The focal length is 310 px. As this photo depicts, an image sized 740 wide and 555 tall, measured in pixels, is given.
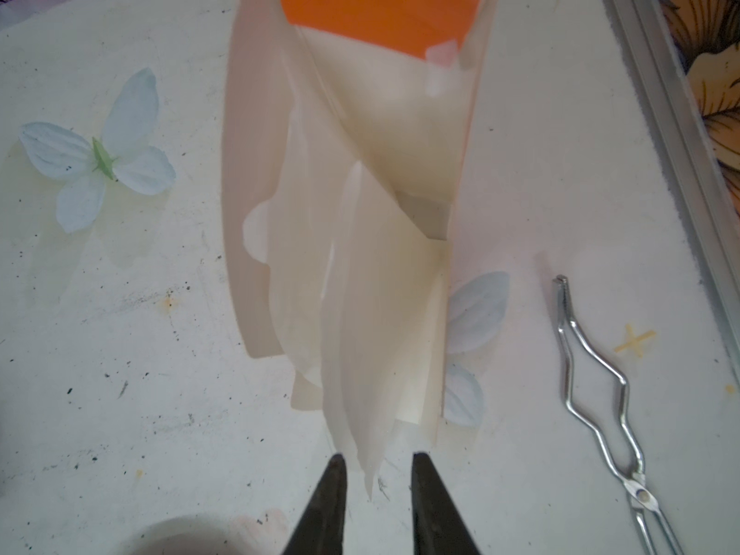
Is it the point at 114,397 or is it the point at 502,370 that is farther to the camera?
the point at 114,397

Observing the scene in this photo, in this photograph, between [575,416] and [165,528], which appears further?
[165,528]

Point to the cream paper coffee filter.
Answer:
[376, 336]

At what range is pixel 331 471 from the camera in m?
0.08

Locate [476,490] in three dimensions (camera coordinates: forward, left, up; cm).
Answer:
(17.2, -6.1, -11.5)

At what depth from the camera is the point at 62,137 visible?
0.23m

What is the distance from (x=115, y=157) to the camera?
8.68 inches

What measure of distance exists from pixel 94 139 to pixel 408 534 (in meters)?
0.32

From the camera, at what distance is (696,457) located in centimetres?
16.1

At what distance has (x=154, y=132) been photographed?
0.22 meters

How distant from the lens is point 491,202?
0.19m

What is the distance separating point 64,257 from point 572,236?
32.8 centimetres

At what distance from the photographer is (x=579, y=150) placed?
18.6cm

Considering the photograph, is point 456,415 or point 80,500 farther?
point 80,500

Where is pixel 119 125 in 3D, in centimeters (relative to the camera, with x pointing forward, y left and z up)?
(22.2, 17.1, 9.6)

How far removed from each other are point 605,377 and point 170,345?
264mm

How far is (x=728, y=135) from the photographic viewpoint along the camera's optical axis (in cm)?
21.1

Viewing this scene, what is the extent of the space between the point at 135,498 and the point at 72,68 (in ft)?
0.91
